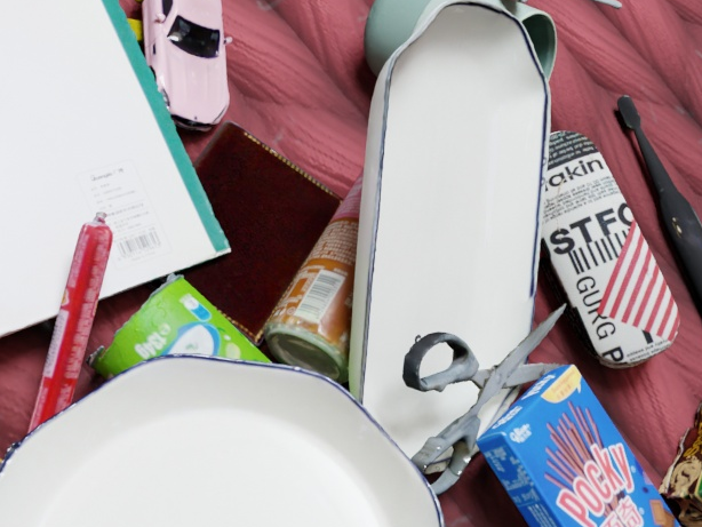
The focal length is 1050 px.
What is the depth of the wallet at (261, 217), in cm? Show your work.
Opposite edges: (283, 155), (198, 289)
True span ≈ 9.6 cm
Span in the image = √((283 − 198)² + (289 − 155)²) = 159 px
Distance = focal length × true span / span in the image = 1050 × 9.6 / 159 = 63.4 cm
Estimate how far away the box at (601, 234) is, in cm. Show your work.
Opposite edges: (550, 134), (655, 355)
True span ≈ 16.5 cm
Span in the image = √((655 − 550)² + (355 − 134)²) = 245 px
Distance = focal length × true span / span in the image = 1050 × 16.5 / 245 = 70.7 cm
